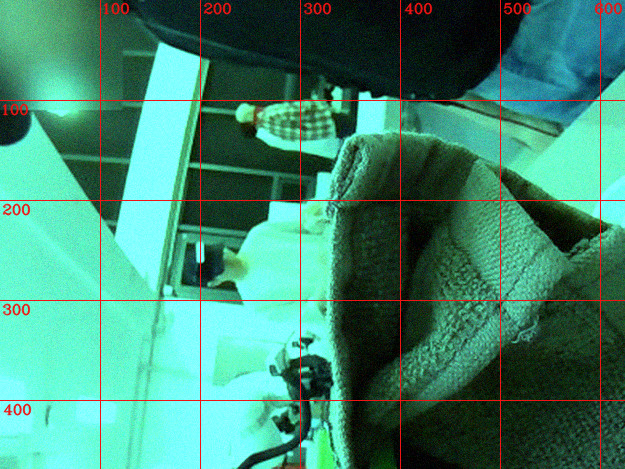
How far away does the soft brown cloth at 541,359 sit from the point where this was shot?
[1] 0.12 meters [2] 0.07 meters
1
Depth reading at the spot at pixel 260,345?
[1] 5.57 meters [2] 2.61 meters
1
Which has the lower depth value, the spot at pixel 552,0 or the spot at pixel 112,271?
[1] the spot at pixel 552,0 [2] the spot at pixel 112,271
1
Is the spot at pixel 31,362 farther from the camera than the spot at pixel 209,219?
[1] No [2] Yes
1
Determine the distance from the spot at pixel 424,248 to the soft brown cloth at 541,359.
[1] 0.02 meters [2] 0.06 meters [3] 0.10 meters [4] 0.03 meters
4
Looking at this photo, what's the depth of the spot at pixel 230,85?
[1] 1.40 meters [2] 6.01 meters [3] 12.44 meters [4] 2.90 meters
2
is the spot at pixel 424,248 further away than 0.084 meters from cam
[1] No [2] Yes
2
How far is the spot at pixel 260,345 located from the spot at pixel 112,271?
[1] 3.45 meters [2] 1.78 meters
2
